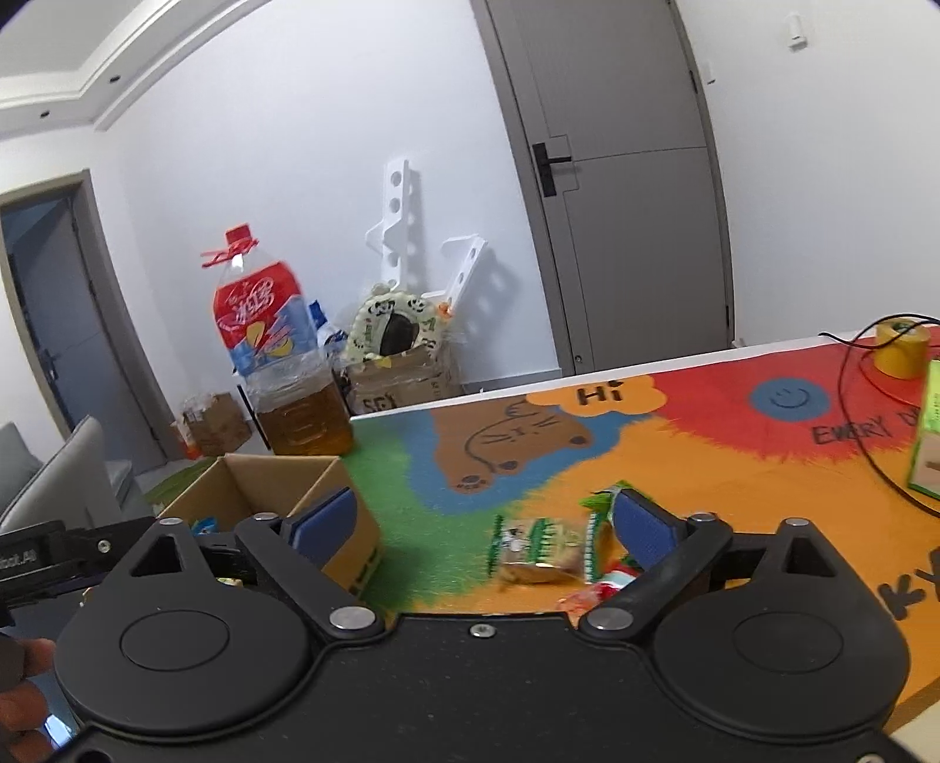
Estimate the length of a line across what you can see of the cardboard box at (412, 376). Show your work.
Actual size: about 47.1 cm
Endpoints: (348, 388), (456, 368)
Size in the image = sqrt((456 - 348)^2 + (388 - 368)^2) = 110 px
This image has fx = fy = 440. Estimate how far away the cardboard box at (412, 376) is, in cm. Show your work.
Depth = focal length * actual size / size in the image = 440 * 47.1 / 110 = 188.4 cm
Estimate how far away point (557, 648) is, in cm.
5.2
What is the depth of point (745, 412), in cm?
38.6
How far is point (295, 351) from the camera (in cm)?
45.2
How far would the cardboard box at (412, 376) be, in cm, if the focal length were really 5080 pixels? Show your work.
Depth = focal length * actual size / size in the image = 5080 * 47.1 / 110 = 2175.2 cm
